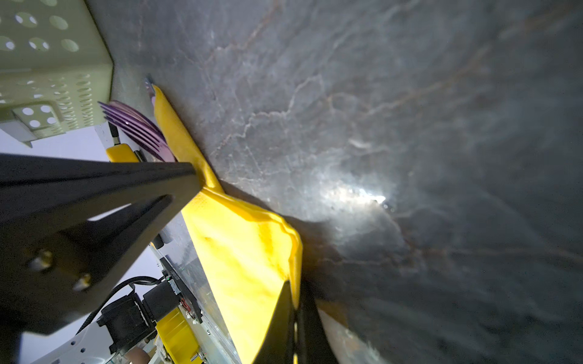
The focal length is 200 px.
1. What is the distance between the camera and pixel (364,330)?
0.078 m.
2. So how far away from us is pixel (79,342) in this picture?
0.316 m.
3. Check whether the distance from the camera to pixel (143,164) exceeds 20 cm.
No.
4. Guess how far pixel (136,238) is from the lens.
0.103 m.
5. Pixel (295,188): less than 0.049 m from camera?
No.
